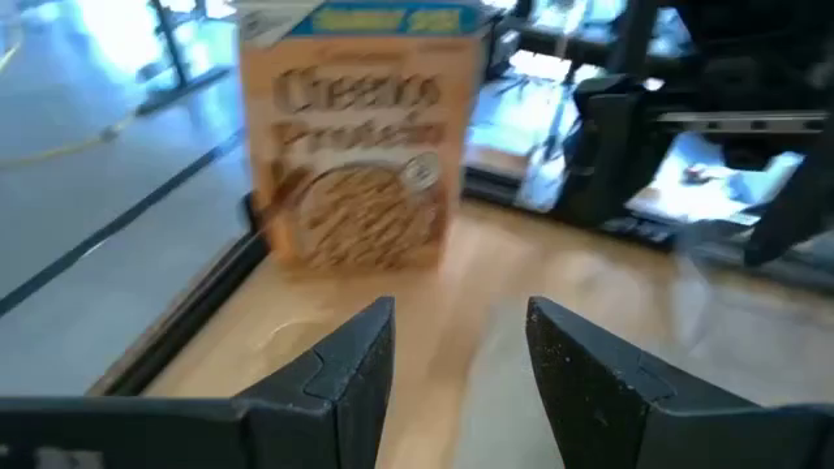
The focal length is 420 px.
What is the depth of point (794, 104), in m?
0.200
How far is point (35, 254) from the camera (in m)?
1.686
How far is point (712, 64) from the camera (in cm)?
22.0
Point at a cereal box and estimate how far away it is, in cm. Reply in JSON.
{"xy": [360, 69], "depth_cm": 36.6}
